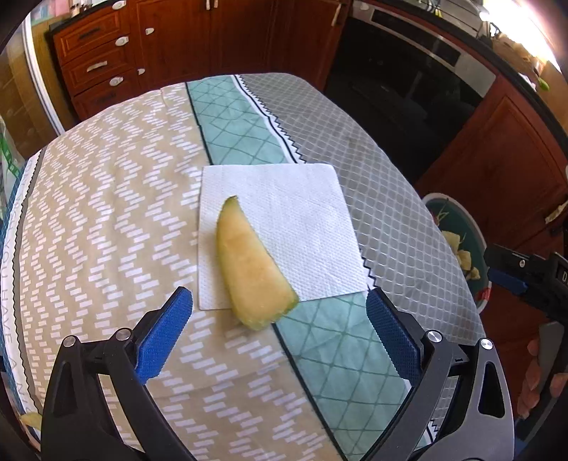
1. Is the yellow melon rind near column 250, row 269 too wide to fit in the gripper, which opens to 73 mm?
No
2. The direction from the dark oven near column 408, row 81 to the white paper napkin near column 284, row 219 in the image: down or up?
Down
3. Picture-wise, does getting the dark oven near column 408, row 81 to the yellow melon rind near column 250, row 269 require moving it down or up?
Down
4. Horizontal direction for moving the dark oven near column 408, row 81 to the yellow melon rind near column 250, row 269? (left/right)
Left
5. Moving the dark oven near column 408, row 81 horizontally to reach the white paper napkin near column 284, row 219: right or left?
Left
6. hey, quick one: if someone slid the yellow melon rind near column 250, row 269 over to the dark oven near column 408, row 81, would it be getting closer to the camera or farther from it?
Farther
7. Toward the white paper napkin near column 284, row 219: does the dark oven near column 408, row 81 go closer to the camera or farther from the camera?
Closer
